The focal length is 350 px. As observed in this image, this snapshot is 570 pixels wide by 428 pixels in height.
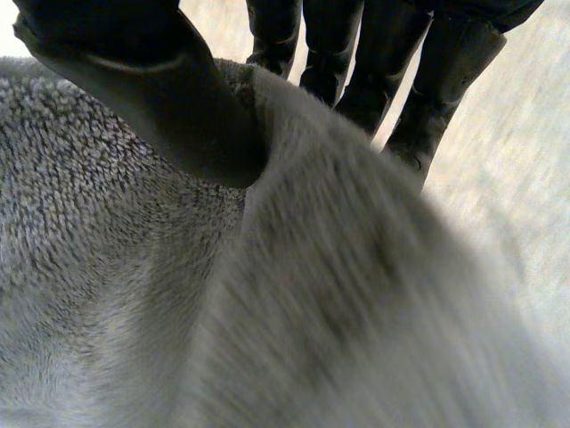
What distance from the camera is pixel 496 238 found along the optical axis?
58.0 centimetres

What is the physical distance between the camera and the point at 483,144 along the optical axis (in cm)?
57.4

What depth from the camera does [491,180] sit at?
1.885 ft

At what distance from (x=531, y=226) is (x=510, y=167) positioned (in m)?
0.10

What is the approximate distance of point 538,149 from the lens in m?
0.55

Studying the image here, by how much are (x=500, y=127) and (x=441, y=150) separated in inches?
3.71

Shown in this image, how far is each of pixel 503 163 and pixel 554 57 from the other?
0.17 meters

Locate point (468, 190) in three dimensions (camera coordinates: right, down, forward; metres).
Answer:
(0.314, -0.035, 0.588)

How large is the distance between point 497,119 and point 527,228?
0.18m

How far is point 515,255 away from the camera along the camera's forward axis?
1.879 ft

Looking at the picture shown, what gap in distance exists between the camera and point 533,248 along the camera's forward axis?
0.56m

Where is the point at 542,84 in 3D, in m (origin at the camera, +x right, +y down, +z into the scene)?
(0.404, -0.196, 0.537)

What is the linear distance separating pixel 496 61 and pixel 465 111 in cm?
8.7

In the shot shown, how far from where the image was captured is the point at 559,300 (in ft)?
1.83

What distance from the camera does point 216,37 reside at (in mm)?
733

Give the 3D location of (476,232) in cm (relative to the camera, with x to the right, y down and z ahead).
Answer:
(32.8, 3.6, 59.0)

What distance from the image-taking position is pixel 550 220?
551 millimetres

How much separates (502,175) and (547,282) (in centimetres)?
18.6
